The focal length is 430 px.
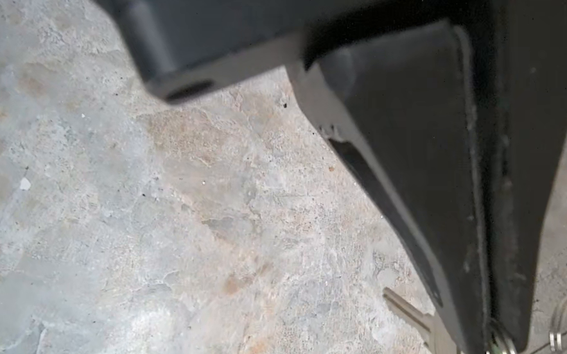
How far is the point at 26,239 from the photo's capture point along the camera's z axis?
30.4 cm

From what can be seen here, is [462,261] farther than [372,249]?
No

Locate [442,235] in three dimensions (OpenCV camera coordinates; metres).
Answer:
(0.029, 0.010, 0.075)

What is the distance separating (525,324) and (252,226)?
0.213 m

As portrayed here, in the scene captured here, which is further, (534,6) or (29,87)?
(29,87)

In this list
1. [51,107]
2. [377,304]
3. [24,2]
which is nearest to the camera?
[377,304]

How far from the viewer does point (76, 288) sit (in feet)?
0.932

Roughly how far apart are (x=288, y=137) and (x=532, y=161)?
245 millimetres

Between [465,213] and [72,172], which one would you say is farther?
[72,172]

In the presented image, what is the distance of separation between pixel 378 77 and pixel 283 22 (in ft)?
0.048

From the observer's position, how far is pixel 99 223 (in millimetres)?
302

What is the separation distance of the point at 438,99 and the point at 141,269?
251 mm

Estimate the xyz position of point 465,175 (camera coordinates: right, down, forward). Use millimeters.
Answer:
(32, 0, 71)

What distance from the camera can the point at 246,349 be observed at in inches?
9.84

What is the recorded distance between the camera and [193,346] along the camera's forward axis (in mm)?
256

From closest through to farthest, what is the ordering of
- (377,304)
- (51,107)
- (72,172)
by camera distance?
1. (377,304)
2. (72,172)
3. (51,107)

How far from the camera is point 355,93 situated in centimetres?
6.4

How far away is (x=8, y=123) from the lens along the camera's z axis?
34.7 cm

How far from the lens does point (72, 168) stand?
0.324m

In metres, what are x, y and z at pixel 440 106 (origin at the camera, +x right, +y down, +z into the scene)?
(0.025, -0.010, 0.066)

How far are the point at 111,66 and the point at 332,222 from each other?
19.7 centimetres

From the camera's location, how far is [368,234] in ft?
0.883
